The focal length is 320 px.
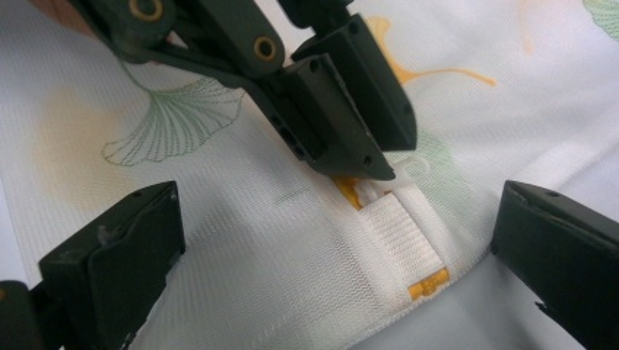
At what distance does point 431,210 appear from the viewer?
97 mm

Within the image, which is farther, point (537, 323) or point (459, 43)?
point (459, 43)

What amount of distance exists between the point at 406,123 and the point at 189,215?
0.070 m

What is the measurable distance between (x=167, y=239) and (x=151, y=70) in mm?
77

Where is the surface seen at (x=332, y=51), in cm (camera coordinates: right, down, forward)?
(0.6, -3.1, 8.0)

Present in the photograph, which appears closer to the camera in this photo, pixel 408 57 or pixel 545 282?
pixel 545 282

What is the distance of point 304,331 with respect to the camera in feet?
0.277

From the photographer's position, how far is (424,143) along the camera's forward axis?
0.107 m

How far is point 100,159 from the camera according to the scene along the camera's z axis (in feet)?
0.349

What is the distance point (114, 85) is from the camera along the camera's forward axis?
0.390ft

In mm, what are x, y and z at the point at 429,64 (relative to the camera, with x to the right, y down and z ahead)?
(46, -42, 120)

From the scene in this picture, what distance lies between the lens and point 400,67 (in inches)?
4.70

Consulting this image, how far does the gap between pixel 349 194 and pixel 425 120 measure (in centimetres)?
3.9

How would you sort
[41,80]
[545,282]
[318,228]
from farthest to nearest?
[41,80] → [318,228] → [545,282]

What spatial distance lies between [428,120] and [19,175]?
0.456 feet

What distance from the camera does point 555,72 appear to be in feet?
0.387

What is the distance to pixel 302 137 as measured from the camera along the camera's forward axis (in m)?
0.080

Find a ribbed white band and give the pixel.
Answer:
(397,244)
